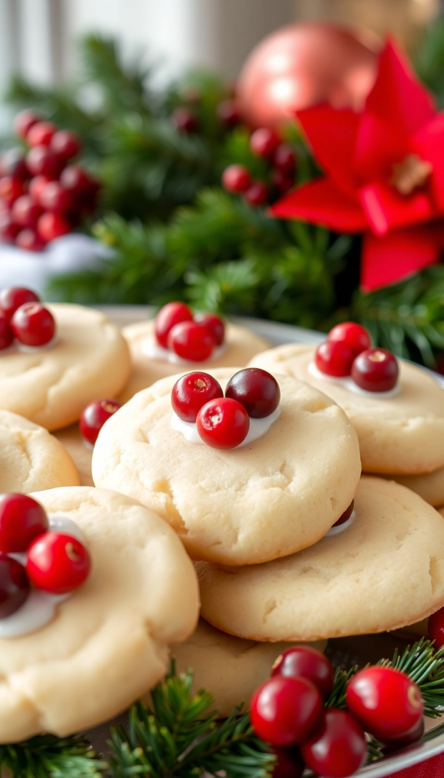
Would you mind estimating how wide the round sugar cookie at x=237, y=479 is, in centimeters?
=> About 6.7 centimeters.
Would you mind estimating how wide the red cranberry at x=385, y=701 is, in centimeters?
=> About 1.5 centimeters.
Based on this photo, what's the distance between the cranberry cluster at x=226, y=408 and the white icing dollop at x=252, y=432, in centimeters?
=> Looks like 1.4 centimeters.
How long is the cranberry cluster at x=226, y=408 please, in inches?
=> I'd say 1.1 inches.
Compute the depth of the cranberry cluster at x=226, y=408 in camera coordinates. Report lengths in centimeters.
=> The cranberry cluster at x=226, y=408 sits about 28.4 centimeters away.
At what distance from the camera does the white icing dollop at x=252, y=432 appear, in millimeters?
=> Somewhere near 293 millimeters.
